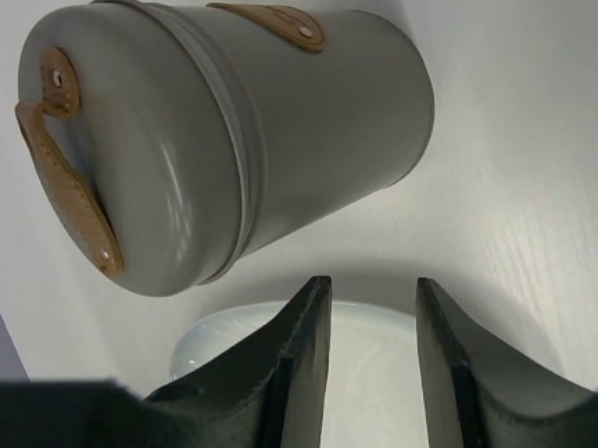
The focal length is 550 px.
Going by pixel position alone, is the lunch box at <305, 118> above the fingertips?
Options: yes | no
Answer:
yes
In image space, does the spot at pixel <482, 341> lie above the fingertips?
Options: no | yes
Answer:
no
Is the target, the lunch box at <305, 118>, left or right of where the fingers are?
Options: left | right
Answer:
left
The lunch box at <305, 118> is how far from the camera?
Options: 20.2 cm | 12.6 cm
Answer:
20.2 cm
